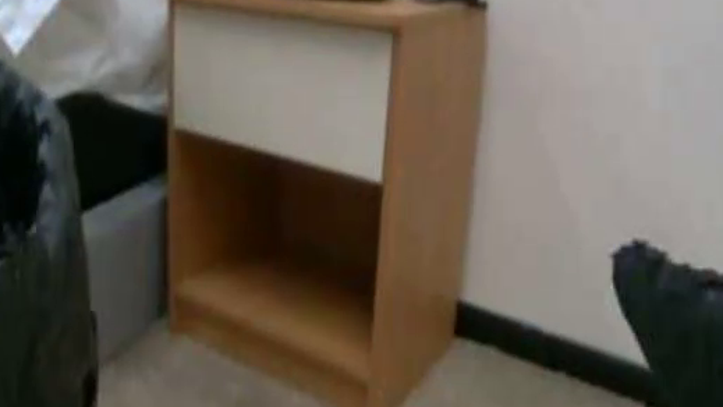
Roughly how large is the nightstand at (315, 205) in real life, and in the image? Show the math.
True span ≈ 49.1 cm
Edges: (169, 193), (466, 219)
Span in pixels = sqrt((466 - 169)^2 + (219 - 193)^2) = 298 px
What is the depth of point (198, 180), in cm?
114.9
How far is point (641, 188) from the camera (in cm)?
101.2
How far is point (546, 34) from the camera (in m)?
1.056
